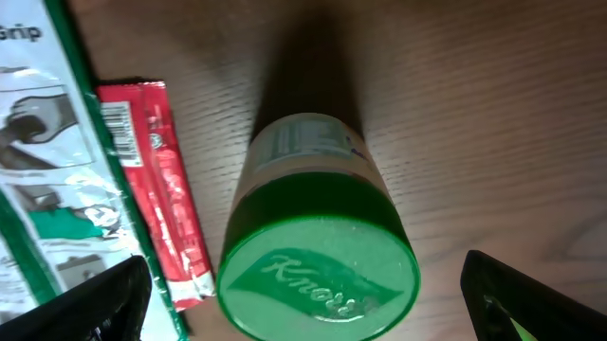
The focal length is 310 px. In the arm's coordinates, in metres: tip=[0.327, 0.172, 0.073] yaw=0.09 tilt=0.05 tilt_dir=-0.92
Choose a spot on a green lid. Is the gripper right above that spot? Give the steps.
Green lid: pixel (318, 278)
Going straight down, the gripper lands at: (300, 281)
Error right in the picture ≈ 0.005 m
Error up in the picture ≈ 0.003 m
Picture right, in the arm's axes = (cos(yaw), sin(yaw)) = (cos(0.09), sin(0.09)) = (0.996, 0.090)
Picture up, in the arm's axes = (-sin(yaw), cos(yaw)) = (-0.090, 0.996)
Move = error right × picture right + error up × picture up = 0.005 × (0.996, 0.090) + 0.003 × (-0.090, 0.996) = (0.005, 0.003) m
New position = tip + move = (0.327, 0.172) + (0.005, 0.003) = (0.332, 0.175) m
Distance to move = √(0.005² + 0.003²) = 0.006 m
Lined up (within 0.02 m)? 0.006 < 0.02, so yes
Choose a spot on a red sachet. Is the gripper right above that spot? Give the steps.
Red sachet: pixel (167, 180)
Going straight down, the gripper lands at: (300, 281)
Error right in the picture ≈ -0.071 m
Error up in the picture ≈ -0.007 m, ignoring height (the point only appears above the landing spot because of the viewpoint)
Picture right, in the arm's axes = (cos(yaw), sin(yaw)) = (cos(0.09), sin(0.09)) = (0.996, 0.090)
Picture up, in the arm's axes = (-sin(yaw), cos(yaw)) = (-0.090, 0.996)
Move = error right × picture right + error up × picture up = -0.071 × (0.996, 0.090) + (-0.007) × (-0.090, 0.996) = (-0.070, -0.013) m
New position = tip + move = (0.327, 0.172) + (-0.070, -0.013) = (0.257, 0.159) m
Distance to move = √((-0.070)² + (-0.013)²) = 0.071 m
Lined up (within 0.02 m)? 0.071 ≥ 0.02, so no
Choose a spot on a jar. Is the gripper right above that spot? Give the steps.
Jar: pixel (308, 151)
Going straight down, the gripper lands at: (300, 281)
Error right in the picture ≈ 0.004 m
Error up in the picture ≈ 0.029 m
Picture right, in the arm's axes = (cos(yaw), sin(yaw)) = (cos(0.09), sin(0.09)) = (0.996, 0.090)
Picture up, in the arm's axes = (-sin(yaw), cos(yaw)) = (-0.090, 0.996)
Move = error right × picture right + error up × picture up = 0.004 × (0.996, 0.090) + 0.029 × (-0.090, 0.996) = (0.001, 0.029) m
New position = tip + move = (0.327, 0.172) + (0.001, 0.029) = (0.328, 0.201) m
Distance to move = √(0.001² + 0.029²) = 0.029 m
Lined up (within 0.02 m)? 0.029 ≥ 0.02, so no
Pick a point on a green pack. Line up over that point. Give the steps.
Green pack: pixel (47, 142)
Going straight down, the gripper lands at: (300, 281)
Error right in the picture ≈ -0.119 m
Error up in the picture ≈ 0.020 m
Picture right, in the arm's axes = (cos(yaw), sin(yaw)) = (cos(0.09), sin(0.09)) = (0.996, 0.090)
Picture up, in the arm's axes = (-sin(yaw), cos(yaw)) = (-0.090, 0.996)
Move = error right × picture right + error up × picture up = -0.119 × (0.996, 0.090) + 0.020 × (-0.090, 0.996) = (-0.120, 0.009) m
New position = tip + move = (0.327, 0.172) + (-0.120, 0.009) = (0.207, 0.181) m
Distance to move = √((-0.120)² + 0.009²) = 0.120 m
Lined up already (within 0.02 m)? 0.120 ≥ 0.02, so no
